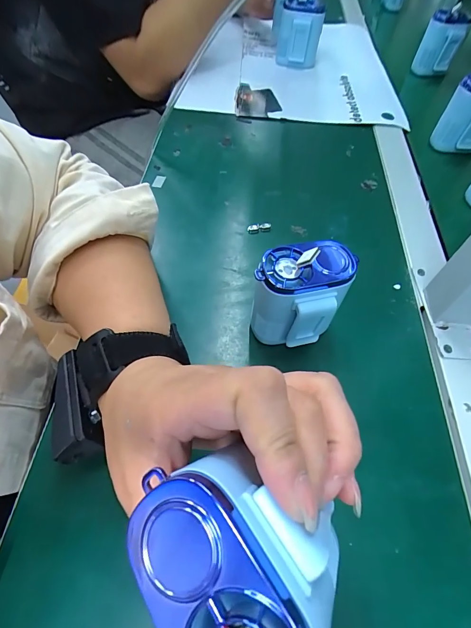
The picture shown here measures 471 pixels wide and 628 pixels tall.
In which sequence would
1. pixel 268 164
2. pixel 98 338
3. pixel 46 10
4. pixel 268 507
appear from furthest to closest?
pixel 46 10 → pixel 268 164 → pixel 98 338 → pixel 268 507

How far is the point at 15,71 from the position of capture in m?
0.624

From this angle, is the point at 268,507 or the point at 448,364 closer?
the point at 268,507

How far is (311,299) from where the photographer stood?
0.743 feet

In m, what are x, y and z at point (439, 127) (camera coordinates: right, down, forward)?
(0.267, -0.244, 0.437)

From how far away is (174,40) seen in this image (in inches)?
18.96

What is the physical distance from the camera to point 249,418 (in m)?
0.107

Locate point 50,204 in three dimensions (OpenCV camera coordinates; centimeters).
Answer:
(-14.1, -8.3, 25.5)

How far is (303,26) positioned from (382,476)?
1.964ft

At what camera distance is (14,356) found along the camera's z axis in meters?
0.205

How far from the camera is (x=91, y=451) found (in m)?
0.207

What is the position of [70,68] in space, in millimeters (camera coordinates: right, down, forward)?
(-280, -417, 568)

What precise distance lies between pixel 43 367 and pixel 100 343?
0.088 meters

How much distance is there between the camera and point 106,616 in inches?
7.38

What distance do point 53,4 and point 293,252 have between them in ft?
1.849

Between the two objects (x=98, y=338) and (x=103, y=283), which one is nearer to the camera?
(x=98, y=338)

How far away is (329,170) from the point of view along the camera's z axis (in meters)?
0.437

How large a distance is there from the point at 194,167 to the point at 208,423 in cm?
38.2

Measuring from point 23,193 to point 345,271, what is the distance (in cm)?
23.3

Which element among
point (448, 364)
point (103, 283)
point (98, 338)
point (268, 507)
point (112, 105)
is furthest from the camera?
point (112, 105)

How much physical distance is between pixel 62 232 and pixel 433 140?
1.589ft

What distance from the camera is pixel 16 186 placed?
0.766ft

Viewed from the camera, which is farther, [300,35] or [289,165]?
[300,35]
